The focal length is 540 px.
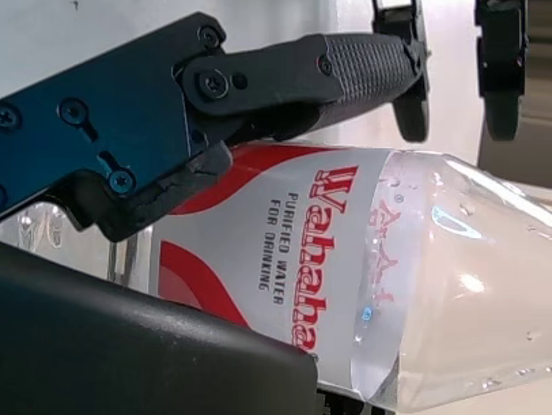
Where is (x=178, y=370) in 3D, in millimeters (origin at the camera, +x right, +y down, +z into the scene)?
(-12, 20, 66)

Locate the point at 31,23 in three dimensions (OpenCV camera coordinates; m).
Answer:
(-0.069, -0.052, 0.152)

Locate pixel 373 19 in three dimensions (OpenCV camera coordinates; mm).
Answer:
(62, -120, 343)

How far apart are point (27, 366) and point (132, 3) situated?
6.06 inches

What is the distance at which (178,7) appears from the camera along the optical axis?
199 millimetres

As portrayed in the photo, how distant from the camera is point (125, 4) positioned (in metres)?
0.18

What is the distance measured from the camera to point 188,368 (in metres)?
0.07

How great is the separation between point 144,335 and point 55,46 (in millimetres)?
126

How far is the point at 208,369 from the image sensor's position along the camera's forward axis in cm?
6.9

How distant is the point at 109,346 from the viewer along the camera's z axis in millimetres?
60

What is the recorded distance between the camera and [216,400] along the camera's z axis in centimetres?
7.0

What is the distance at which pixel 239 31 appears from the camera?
0.23 m

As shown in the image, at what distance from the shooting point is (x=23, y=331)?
0.06 metres

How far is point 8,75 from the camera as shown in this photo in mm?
150
